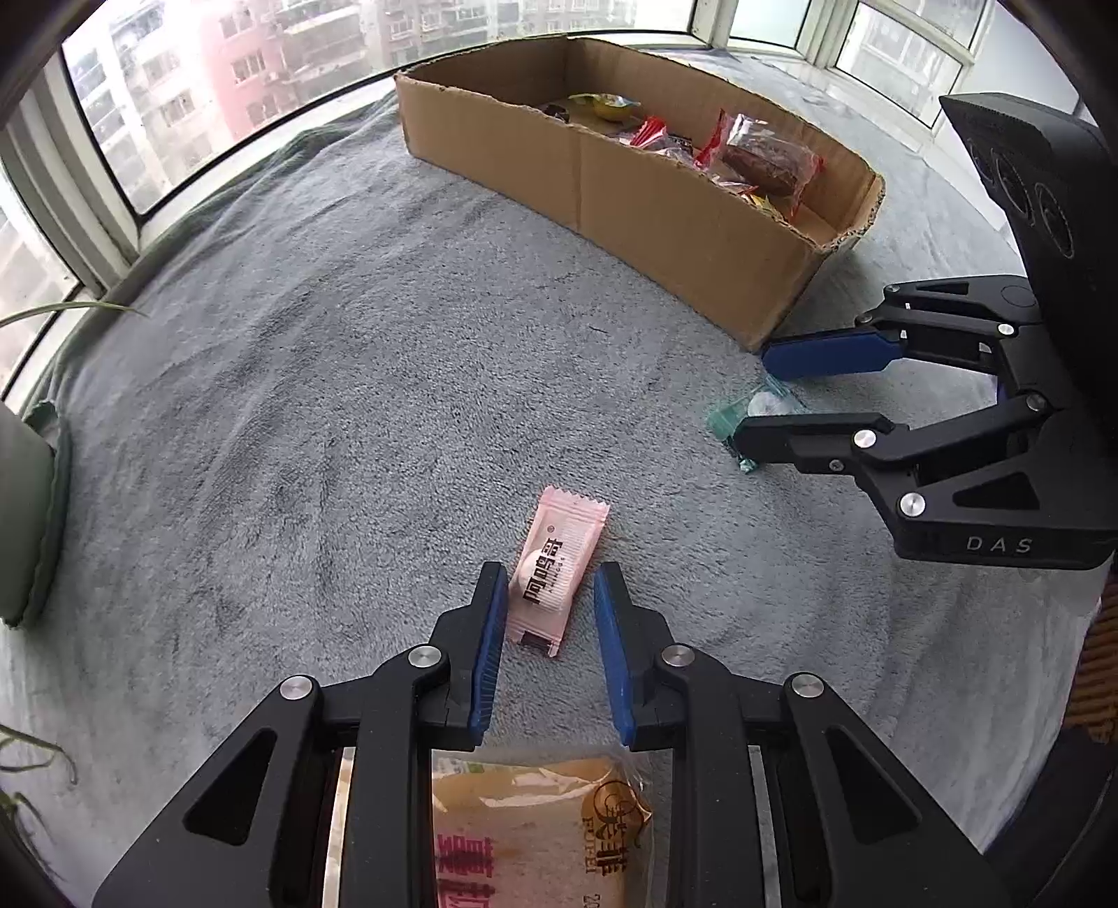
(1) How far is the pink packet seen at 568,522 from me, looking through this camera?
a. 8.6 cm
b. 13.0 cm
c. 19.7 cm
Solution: b.
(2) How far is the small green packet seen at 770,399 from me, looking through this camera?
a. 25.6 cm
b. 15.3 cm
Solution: b.
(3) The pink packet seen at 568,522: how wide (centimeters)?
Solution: 1.9 cm
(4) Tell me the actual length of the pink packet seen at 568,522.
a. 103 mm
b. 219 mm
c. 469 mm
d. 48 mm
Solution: d.
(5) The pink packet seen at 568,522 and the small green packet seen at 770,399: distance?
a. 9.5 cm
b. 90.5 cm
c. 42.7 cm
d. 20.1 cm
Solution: a.
